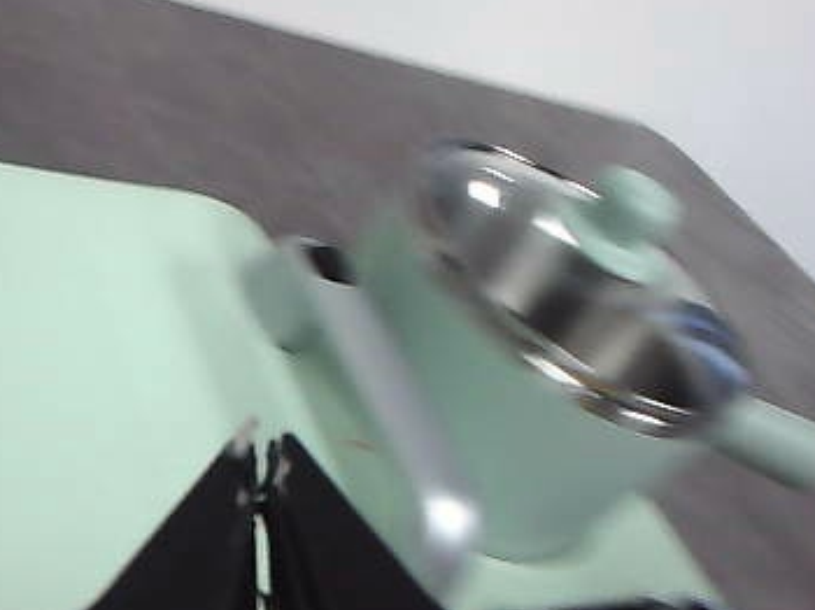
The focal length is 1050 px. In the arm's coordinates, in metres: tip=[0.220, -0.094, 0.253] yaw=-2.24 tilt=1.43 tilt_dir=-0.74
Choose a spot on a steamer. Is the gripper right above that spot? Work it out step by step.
Steamer: pixel (501, 403)
Where the gripper would land: below the image
Offset right in the image ~ 0.137 m
Offset up in the image ~ 0.195 m
Image right, in the arm's axes = (cos(yaw), sin(yaw)) = (cos(-2.24), sin(-2.24)) = (-0.620, -0.784)
Image up, in the arm's axes = (-sin(yaw), cos(yaw)) = (0.784, -0.620)
Move = offset right * image right + offset up * image up = 0.137 * (-0.620, -0.784) + 0.195 * (0.784, -0.620) = (0.068, -0.228) m
Goal = tip + move = (0.220, -0.094) + (0.068, -0.228) = (0.288, -0.322) m
Distance to move = sqrt(0.068**2 + (-0.228)**2) = 0.238 m
Lined up (within 0.02 m)? 0.238 >= 0.02, so no
